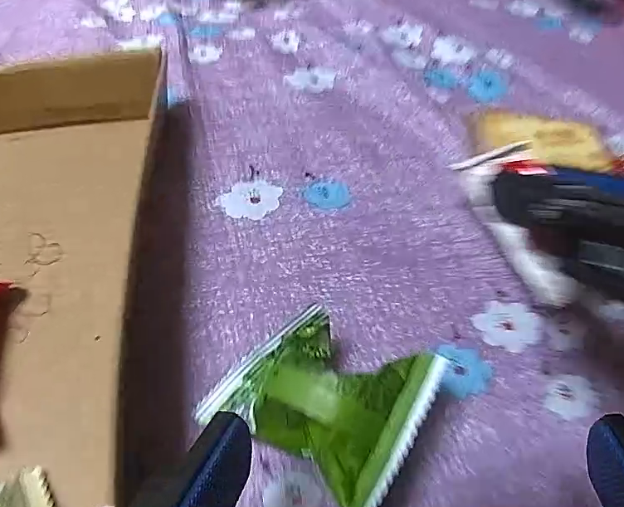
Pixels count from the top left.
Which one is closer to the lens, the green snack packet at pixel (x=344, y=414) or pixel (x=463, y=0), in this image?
green snack packet at pixel (x=344, y=414)
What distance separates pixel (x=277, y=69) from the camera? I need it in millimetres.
277
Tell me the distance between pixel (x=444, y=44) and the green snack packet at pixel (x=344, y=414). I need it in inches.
10.2
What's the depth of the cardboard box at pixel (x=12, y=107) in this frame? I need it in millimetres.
231
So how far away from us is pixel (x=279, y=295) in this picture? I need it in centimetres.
18.9
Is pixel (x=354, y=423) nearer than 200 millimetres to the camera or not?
yes
